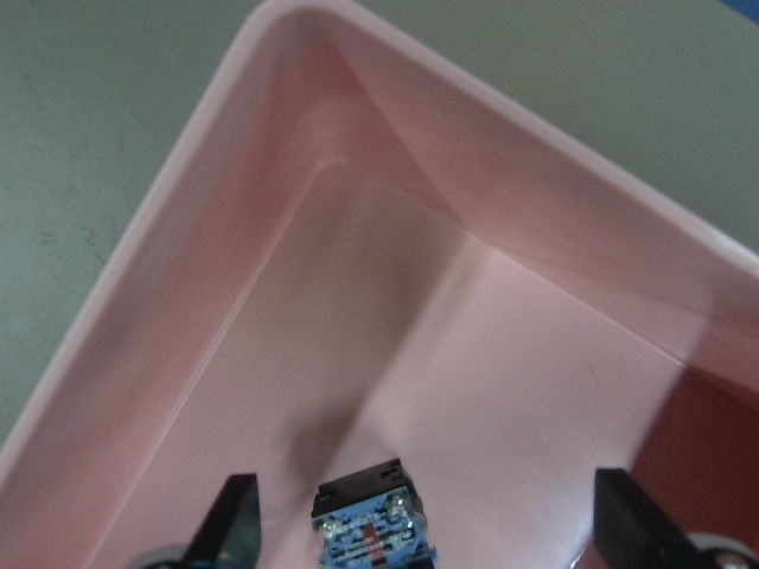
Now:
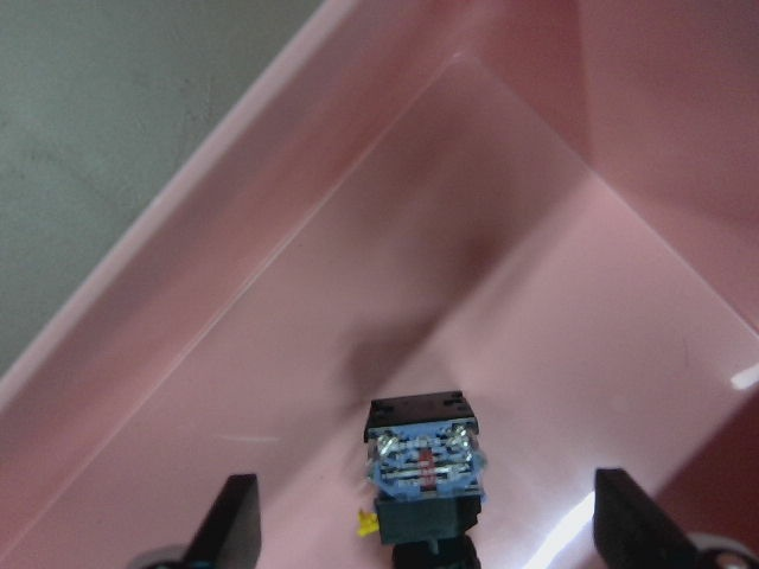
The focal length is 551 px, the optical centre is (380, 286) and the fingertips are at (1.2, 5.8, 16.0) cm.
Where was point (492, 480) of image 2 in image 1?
[446, 535]
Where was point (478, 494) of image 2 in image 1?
[427, 556]
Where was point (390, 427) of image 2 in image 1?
[332, 512]
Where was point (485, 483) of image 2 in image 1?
[436, 541]
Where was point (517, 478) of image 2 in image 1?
[470, 527]
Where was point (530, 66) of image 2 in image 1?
[384, 162]
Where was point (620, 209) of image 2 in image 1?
[507, 263]
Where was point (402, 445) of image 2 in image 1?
[345, 527]
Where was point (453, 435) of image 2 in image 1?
[391, 506]
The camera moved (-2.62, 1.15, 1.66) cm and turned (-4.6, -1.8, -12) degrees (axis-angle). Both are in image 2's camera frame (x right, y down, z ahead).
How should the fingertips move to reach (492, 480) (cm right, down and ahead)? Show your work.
Same point in image 1: (446, 535)
Lens distortion: small
Corrected for the turn = (446, 535) rotated by (4.6, 1.8, 12) degrees = (414, 494)
Disparity in x = 414 - 492 = -78 px
Pixels from centre = 414 - 380 = 34 px
Depth = (focal length * move right - pixels from centre * move ahead) / disparity = (551 * (-2.62) - 34 * 1.66) / (-78) = (-1443.62 - 56.44) / (-78) = -1500.06 / (-78) = 19.2 cm
Right of the camera = (x - centre x) * depth / focal length = (492 - 380) * 19.2 / 551 = 3.9 cm
Down from the camera = (y - centre y) * depth / focal length = (480 - 286) * 19.2 / 551 = 6.8 cm
Offset = (right, down, depth) - fingertips = (3.9, 6.8, 19.2) - (1.2, 5.8, 16.0) = (2.7, 1.0, 3.2) cm
If I closed now, would that point be between the fingertips? no
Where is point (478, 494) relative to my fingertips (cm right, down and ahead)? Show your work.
Same point in image 1: (427, 556)
Lens distortion: small
Corrected for the turn = (427, 556) rotated by (4.6, 1.8, 12) degrees = (392, 509)
Disparity in x = 392 - 478 = -86 px
Pixels from centre = 392 - 380 = 12 px
Depth = (focal length * move right - pixels from centre * move ahead) / disparity = (551 * (-2.62) - 12 * 1.66) / (-86) = (-1443.62 - 19.92) / (-86) = -1463.54 / (-86) = 17.0 cm
Right of the camera = (x - centre x) * depth / focal length = (478 - 380) * 17.0 / 551 = 3.0 cm
Down from the camera = (y - centre y) * depth / focal length = (494 - 286) * 17.0 / 551 = 6.4 cm
Offset = (right, down, depth) - fingertips = (3.0, 6.4, 17.0) - (1.2, 5.8, 16.0) = (1.8, 0.6, 1.0) cm
If I closed now, would that point be between the fingertips? maybe
